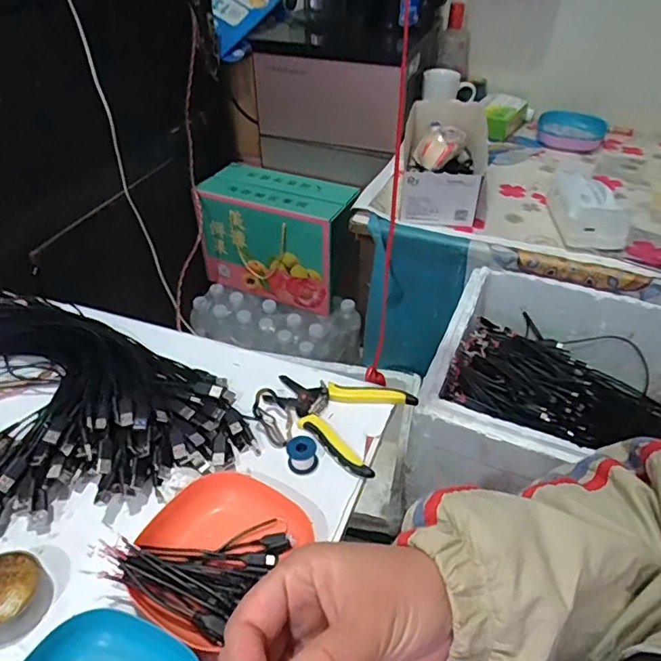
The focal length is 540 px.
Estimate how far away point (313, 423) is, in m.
0.586
